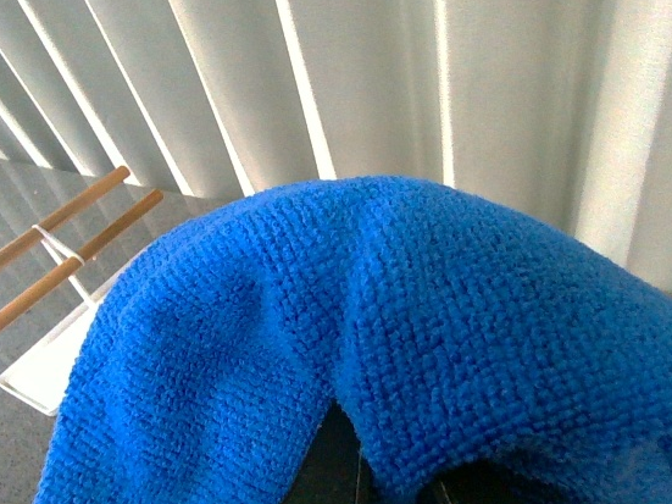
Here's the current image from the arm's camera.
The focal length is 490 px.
[request] Which one is closer up, point column 593, row 326 or point column 225, row 189?
A) point column 225, row 189
B) point column 593, row 326
[reply] B
[request] what is distance of point column 65, row 116 to the camera
A) 129.4 cm
B) 55.4 cm
C) 84.7 cm
[reply] C
[request] Range to point column 662, row 236?
A) 23.1 cm
B) 42.7 cm
[reply] B
[request] Range to point column 10, row 468?
A) 21.8 cm
B) 44.3 cm
C) 31.1 cm
D) 15.3 cm
[reply] B
[request] What's the depth of point column 373, row 261 in this frame?
A) 4.3 cm
B) 7.7 cm
C) 13.8 cm
[reply] B
[request] camera to point column 454, row 405 distance pls
A) 3.9 cm
B) 2.3 cm
C) 6.6 cm
[reply] C
[request] Can you measure point column 10, row 468 to point column 454, row 405?
A) 10.3 cm
B) 53.1 cm
C) 17.7 cm
D) 30.7 cm
[reply] B
[request] How far is point column 593, row 326 located from point column 225, row 189?
A) 153.5 cm
B) 16.2 cm
C) 72.6 cm
D) 34.3 cm
[reply] C
